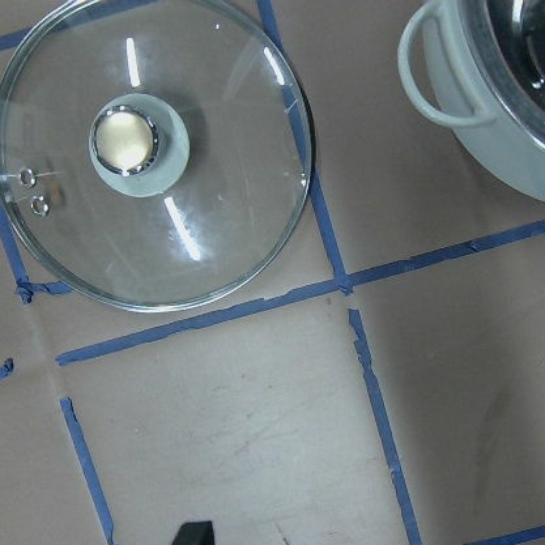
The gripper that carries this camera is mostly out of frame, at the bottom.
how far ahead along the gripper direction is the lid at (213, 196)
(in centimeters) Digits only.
31
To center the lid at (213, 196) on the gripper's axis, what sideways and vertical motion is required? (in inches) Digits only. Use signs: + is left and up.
[+5, +5]
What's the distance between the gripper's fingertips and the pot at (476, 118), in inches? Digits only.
10
